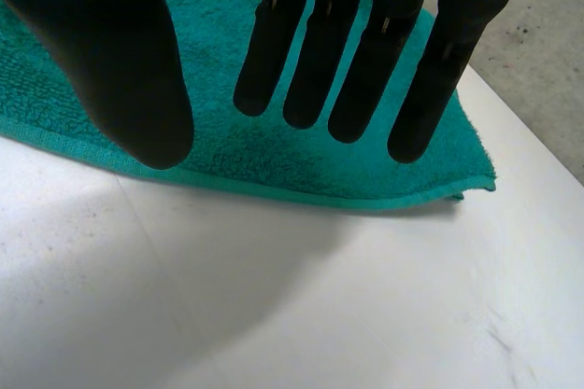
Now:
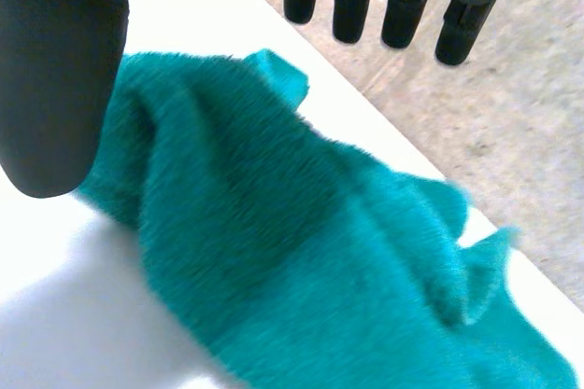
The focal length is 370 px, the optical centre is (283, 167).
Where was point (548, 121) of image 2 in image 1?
out of view
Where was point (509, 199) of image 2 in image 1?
[551, 93]
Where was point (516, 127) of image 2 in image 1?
[571, 2]
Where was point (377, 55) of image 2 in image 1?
out of view
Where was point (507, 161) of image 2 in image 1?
[554, 47]
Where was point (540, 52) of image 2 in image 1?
out of view
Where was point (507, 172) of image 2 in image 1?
[553, 60]
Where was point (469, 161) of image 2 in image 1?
[507, 51]
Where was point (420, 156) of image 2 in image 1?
hidden
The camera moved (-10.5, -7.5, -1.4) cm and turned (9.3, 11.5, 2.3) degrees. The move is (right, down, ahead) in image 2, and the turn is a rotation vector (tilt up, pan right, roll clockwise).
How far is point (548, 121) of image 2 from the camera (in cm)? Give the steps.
In image 1: out of view, so can't triangulate
Depth by eye: about 53.1 cm
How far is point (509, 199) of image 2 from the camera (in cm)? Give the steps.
In image 1: (551, 93)
Lens distortion: small
With the camera's turn undone = (551, 93) rotated by (-9.3, -11.5, -2.3) degrees = (446, 151)
Disparity in x = 446 - 509 = -63 px
Pixels from centre = 446 - 283 = 163 px
Depth = (focal length * move right - pixels from centre * move ahead) / disparity = (370 * (-10.5) - 163 * (-1.4)) / (-63) = (-3885 - (-228.2)) / (-63) = -3656.8 / (-63) = 58.0 cm
